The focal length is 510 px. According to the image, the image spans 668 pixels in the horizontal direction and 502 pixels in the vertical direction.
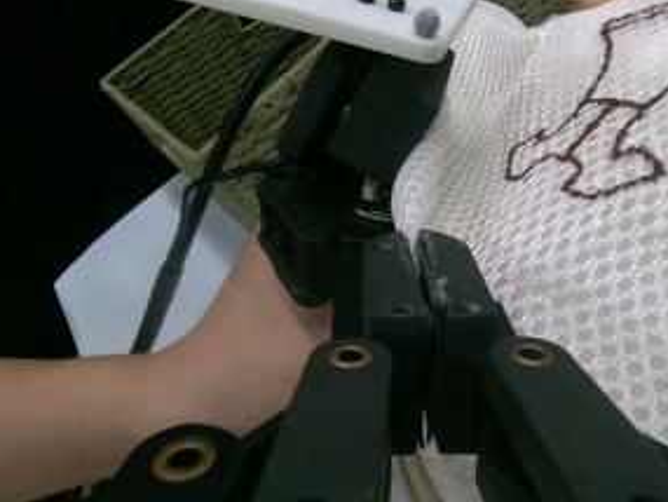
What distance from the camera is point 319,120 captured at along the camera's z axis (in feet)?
0.446

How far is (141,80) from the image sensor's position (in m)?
0.515

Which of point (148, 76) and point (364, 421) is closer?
point (364, 421)

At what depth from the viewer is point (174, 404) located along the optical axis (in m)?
0.204

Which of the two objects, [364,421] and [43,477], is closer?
[364,421]

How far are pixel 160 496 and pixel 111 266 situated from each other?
20.39 inches

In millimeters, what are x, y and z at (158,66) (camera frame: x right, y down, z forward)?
(-170, -179, 516)

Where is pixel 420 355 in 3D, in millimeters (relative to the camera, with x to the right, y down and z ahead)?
(14, 17, 83)

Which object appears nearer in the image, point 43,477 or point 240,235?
point 43,477

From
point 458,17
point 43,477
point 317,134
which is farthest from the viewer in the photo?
point 43,477

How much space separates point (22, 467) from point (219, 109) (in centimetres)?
43.1

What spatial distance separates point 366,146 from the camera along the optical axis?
133 mm

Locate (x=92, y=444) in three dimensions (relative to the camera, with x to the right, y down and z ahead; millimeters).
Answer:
(-97, 78, 213)

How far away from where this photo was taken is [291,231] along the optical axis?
0.465 ft

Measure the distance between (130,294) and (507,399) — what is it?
47.0cm

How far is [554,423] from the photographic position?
5.8cm

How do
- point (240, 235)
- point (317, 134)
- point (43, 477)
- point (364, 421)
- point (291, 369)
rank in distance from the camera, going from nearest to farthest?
point (364, 421) → point (317, 134) → point (291, 369) → point (43, 477) → point (240, 235)

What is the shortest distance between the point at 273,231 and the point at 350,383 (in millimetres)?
93

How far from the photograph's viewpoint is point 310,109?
0.135 m

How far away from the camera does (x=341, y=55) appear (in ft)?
0.419

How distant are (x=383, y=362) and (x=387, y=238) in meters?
0.048

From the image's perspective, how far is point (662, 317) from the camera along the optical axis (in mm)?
102

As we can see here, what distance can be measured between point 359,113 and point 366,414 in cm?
8.6
